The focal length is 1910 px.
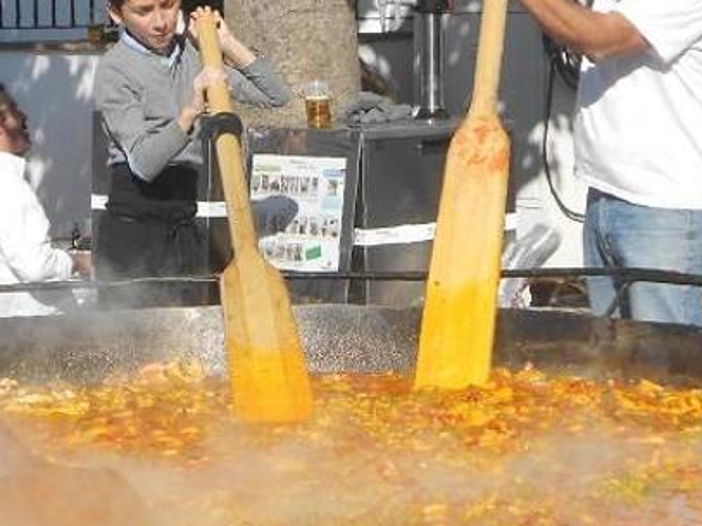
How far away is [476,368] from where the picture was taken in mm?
4516

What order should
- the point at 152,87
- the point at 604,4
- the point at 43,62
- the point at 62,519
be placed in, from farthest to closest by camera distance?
the point at 43,62 → the point at 152,87 → the point at 604,4 → the point at 62,519

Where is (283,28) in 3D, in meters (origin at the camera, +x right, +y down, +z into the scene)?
(-0.26, -0.91, 7.40)

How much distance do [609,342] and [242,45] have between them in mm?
2640

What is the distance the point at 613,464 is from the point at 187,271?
3025 millimetres

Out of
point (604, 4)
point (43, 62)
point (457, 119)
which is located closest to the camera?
point (604, 4)

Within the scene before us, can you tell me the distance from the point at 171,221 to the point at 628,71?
6.33 ft

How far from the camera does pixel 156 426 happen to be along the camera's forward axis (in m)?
4.35

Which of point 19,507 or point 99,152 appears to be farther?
point 99,152

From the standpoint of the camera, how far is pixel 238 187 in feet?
14.7

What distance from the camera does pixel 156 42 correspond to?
6.44 m

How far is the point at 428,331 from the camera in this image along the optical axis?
454 centimetres

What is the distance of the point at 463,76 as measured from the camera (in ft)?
31.2

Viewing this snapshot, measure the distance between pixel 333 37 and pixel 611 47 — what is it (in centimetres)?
251

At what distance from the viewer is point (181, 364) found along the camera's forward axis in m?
4.91

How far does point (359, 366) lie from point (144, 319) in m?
0.57

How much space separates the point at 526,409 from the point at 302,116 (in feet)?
10.5

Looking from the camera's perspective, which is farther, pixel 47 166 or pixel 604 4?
pixel 47 166

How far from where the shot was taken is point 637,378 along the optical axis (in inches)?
184

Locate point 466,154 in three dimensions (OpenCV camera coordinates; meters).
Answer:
(0.28, -0.26, 4.63)

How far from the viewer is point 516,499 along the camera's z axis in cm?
371

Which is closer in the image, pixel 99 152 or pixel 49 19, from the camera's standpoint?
pixel 99 152

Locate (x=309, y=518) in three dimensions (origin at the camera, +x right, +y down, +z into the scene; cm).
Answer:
(-8, 48, 359)
